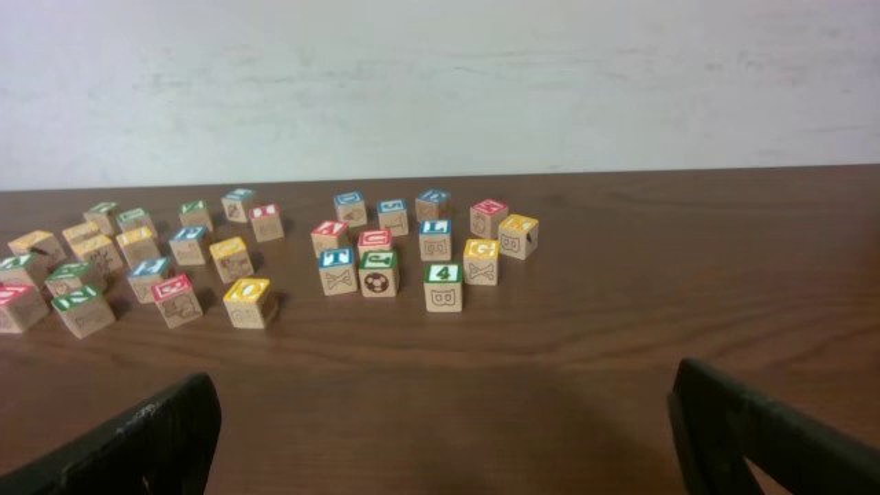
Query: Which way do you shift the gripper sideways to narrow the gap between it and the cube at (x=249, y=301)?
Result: Left
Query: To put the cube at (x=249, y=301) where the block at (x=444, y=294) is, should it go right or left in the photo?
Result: Right
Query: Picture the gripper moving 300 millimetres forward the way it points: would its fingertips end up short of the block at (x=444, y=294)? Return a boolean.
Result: False
